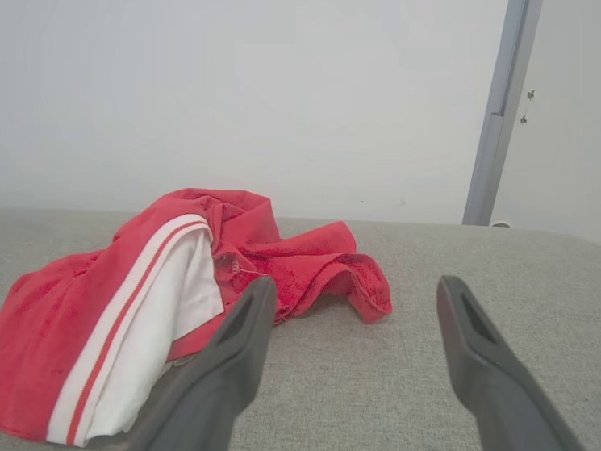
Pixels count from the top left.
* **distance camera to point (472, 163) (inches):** 22.0
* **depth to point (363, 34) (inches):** 19.6
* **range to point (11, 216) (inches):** 18.4
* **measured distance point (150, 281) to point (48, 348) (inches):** 2.3
